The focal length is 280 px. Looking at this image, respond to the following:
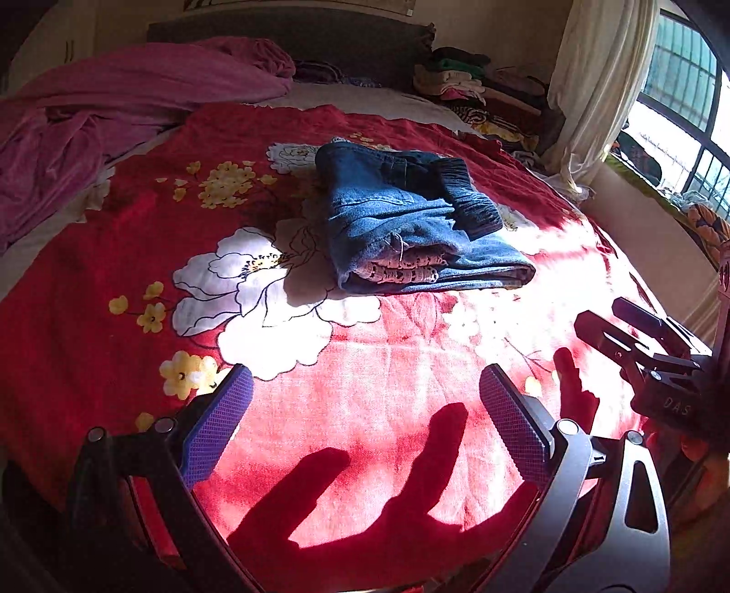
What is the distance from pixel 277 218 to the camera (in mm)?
233

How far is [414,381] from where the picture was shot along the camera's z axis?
156 mm

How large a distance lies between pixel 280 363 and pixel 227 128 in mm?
512

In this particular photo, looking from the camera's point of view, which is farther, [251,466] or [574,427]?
[251,466]

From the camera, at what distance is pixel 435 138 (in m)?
0.56

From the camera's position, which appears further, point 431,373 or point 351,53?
point 351,53

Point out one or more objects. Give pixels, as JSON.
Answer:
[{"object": "red floral blanket", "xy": [114, 237]}]

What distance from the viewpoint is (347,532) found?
0.10 metres

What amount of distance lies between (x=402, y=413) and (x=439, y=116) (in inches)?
47.20

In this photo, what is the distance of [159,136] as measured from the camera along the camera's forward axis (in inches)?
17.02

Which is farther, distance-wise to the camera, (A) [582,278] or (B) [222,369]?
(A) [582,278]

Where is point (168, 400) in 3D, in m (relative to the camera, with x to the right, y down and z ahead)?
(-0.107, 0.060, 0.118)

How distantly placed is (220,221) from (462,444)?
0.833 feet

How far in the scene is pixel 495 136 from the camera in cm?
144.6

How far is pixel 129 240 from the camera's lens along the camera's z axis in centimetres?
18.0

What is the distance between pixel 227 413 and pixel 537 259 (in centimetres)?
30.7

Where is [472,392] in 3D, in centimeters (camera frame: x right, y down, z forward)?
(6.7, 6.2, 15.7)

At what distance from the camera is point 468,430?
0.14m
